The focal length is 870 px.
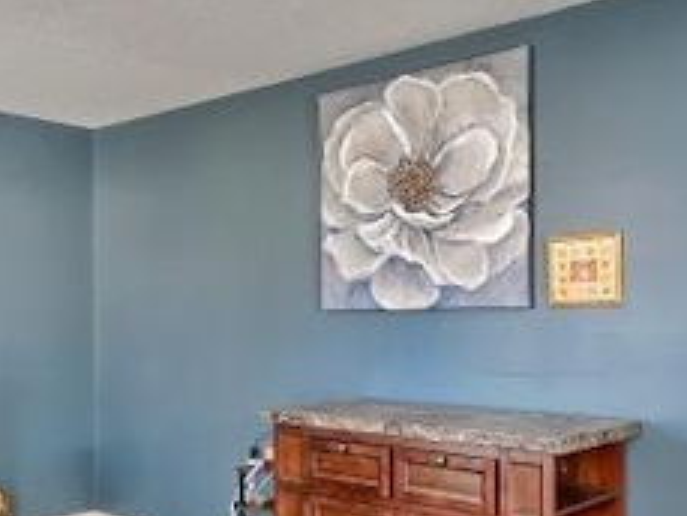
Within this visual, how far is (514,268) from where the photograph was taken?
357 cm

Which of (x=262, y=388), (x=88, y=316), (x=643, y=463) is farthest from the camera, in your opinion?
(x=88, y=316)

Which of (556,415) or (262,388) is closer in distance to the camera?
(556,415)

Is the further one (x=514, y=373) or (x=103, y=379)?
(x=103, y=379)

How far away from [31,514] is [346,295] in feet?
7.52

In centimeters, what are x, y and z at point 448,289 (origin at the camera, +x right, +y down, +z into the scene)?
(41, 14, 373)

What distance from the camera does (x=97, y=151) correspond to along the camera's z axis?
523 centimetres

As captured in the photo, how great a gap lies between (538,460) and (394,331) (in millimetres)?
1200

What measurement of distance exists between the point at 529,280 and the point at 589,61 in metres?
0.83

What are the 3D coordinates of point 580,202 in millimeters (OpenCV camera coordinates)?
(843, -191, 3469)

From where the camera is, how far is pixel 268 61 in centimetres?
402

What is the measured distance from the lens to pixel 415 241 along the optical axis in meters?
3.82

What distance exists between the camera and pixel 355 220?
4001 mm

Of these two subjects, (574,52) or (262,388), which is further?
(262,388)

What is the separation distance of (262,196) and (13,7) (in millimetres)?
1634

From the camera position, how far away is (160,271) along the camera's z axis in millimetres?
4839

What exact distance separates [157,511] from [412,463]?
220 cm

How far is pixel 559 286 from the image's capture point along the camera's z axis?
3.49 m

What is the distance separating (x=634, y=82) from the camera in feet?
11.2

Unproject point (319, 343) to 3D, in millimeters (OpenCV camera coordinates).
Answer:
(-133, 414, 4150)

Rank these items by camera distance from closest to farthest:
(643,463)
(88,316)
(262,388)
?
(643,463) < (262,388) < (88,316)

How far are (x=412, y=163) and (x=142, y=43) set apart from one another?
1.25 meters

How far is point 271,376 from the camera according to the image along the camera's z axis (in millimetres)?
4328
